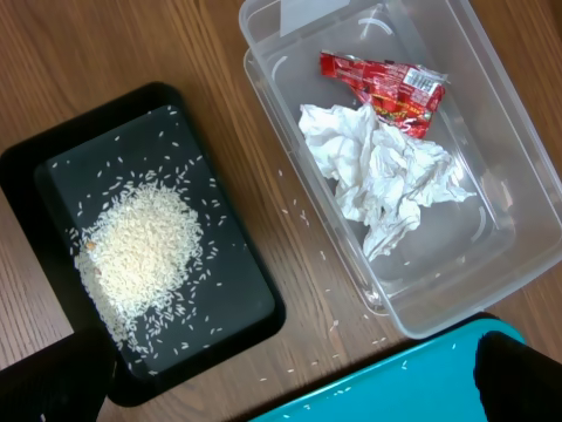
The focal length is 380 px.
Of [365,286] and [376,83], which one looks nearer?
[376,83]

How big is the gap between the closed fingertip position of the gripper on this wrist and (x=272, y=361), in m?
0.335

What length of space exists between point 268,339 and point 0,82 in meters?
0.384

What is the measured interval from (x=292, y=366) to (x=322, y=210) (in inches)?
6.70

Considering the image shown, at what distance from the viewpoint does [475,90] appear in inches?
14.48

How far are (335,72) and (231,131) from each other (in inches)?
4.91

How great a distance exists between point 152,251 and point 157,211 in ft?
0.136

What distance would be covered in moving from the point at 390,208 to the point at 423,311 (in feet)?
0.372

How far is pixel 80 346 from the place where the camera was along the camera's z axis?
0.084 m

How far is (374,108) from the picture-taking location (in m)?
0.382

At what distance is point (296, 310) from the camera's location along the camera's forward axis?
0.408m

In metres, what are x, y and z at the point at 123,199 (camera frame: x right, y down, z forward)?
(-0.162, -0.012, 0.400)

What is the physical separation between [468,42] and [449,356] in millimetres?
324

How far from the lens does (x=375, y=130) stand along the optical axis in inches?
14.80

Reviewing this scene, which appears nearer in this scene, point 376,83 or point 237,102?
point 376,83

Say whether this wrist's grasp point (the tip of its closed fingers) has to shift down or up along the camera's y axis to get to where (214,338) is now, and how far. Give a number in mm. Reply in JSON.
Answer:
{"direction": "down", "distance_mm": 100}

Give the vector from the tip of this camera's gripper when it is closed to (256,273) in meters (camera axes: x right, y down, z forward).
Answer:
(-0.028, 0.032, 0.311)

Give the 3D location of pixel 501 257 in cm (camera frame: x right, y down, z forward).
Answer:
(24.0, 5.0, 40.2)

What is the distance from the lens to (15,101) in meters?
0.399

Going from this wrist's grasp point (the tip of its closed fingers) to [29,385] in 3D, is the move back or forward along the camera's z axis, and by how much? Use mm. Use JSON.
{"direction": "back", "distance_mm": 27}

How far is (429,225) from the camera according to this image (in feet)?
1.360

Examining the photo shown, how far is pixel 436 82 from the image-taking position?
0.374 m

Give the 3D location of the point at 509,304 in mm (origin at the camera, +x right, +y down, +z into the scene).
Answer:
(263, 107, 422)

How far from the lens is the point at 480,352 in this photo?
9.3 cm
